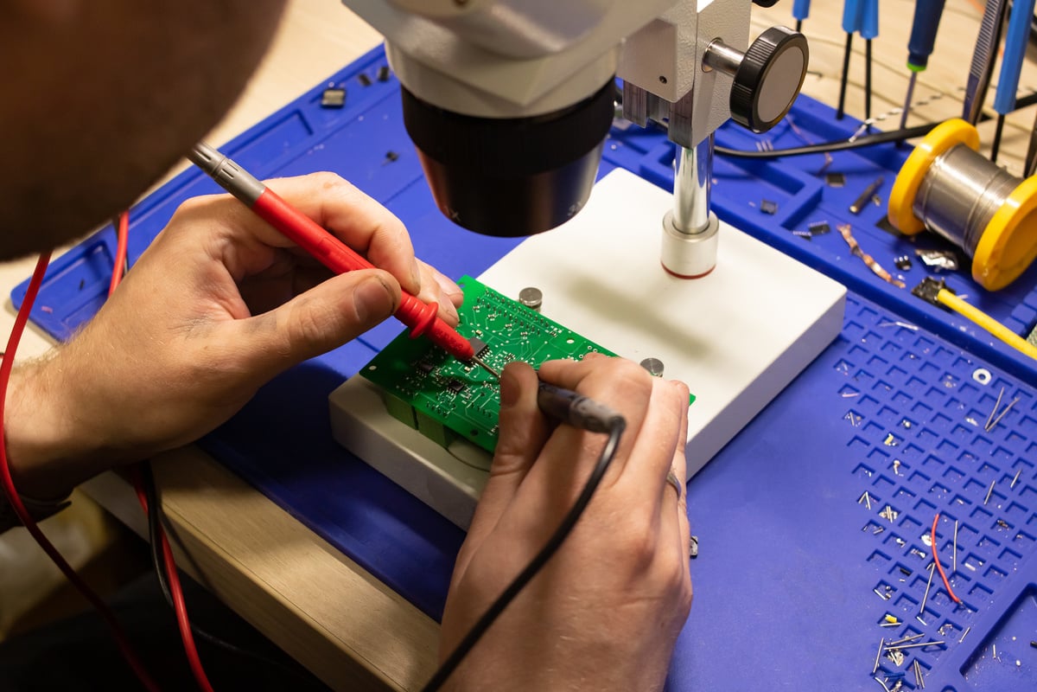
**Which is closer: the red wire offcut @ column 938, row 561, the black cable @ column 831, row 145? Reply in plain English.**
When the red wire offcut @ column 938, row 561 and the black cable @ column 831, row 145 are compared by distance to the camera, the closer is the red wire offcut.

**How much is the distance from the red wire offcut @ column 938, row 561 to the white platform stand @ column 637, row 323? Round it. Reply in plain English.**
distance from the red wire offcut @ column 938, row 561 to the white platform stand @ column 637, row 323 is roughly 18 centimetres

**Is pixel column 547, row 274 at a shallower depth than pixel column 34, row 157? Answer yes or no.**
no

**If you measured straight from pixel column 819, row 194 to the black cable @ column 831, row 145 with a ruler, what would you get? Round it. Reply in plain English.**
The real-world distance between pixel column 819, row 194 and the black cable @ column 831, row 145 is approximately 3 centimetres.

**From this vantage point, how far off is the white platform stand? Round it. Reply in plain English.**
Relative to the camera, the white platform stand sits at a depth of 70 centimetres.

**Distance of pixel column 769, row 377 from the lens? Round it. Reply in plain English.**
By my estimate, pixel column 769, row 377 is 68 centimetres from the camera.

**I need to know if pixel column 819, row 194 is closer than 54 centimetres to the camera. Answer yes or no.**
no

